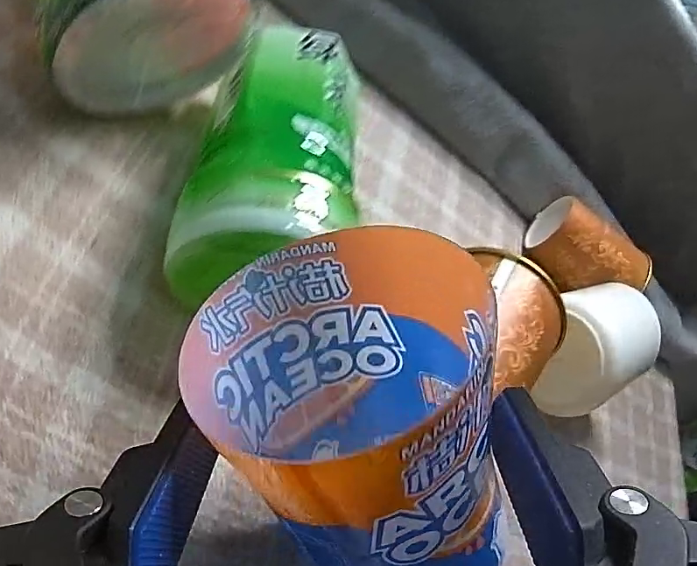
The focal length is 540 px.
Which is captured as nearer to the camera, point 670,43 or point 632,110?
point 670,43

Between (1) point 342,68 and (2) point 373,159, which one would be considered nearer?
(1) point 342,68

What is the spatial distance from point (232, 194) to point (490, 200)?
0.260m

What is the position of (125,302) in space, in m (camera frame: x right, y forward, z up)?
(-0.074, 0.170, -0.007)

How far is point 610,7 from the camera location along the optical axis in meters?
0.300

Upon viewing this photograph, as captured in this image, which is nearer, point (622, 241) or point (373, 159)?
point (373, 159)

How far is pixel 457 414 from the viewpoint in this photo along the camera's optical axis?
0.284 ft

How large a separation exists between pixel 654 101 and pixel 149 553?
0.419 meters

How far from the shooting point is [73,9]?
13.4 centimetres

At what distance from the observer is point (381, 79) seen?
13.02 inches

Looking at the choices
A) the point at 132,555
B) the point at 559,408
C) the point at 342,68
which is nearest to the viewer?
the point at 132,555

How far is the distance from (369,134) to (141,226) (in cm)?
16.4

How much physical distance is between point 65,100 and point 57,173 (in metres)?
0.035

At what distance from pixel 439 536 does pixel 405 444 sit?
0.119ft

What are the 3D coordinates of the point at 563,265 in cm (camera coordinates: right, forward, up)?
(14.7, 35.0, 1.1)

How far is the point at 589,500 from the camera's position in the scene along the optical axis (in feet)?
0.255

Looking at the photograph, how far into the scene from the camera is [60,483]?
0.428 feet

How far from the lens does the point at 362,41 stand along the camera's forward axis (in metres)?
0.312

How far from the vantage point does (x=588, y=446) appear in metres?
0.328

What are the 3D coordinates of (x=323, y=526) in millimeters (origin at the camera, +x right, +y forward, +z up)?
(-5, 96, -47)

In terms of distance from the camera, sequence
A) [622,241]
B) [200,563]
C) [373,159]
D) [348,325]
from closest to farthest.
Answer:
1. [348,325]
2. [200,563]
3. [373,159]
4. [622,241]

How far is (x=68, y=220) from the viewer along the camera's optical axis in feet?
0.543

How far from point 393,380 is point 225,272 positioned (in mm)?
91
